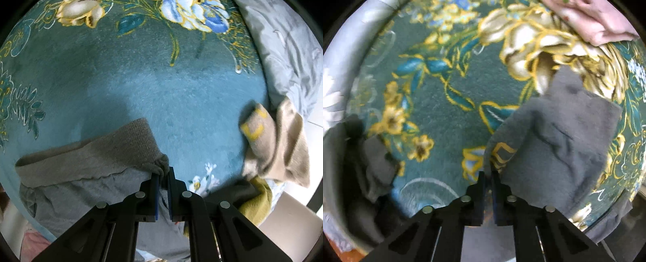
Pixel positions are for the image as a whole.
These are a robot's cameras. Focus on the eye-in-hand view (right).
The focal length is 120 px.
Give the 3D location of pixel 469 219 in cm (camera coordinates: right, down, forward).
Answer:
(-1.1, 4.9, 6.3)

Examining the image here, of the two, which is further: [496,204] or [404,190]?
[404,190]

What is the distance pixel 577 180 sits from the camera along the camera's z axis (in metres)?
0.117

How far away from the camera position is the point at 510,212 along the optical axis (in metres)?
0.068

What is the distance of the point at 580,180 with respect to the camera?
0.380 ft

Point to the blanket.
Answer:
(444,113)

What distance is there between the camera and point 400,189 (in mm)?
133

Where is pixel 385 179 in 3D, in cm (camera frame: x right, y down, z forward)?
(-14.6, 5.9, 12.7)

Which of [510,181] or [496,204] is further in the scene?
[510,181]

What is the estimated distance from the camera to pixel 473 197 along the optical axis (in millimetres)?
80

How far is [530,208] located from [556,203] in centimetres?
8.5

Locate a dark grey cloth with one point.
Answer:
(369, 161)

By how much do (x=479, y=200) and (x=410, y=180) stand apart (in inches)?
4.19

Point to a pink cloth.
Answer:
(592, 22)

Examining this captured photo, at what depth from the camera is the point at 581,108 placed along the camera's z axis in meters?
0.107

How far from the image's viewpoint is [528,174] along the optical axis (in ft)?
0.398

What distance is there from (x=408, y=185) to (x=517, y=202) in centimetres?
13.7

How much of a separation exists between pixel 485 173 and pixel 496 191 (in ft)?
0.090

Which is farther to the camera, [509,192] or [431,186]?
[431,186]

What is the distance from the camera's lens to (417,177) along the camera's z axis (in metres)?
0.128
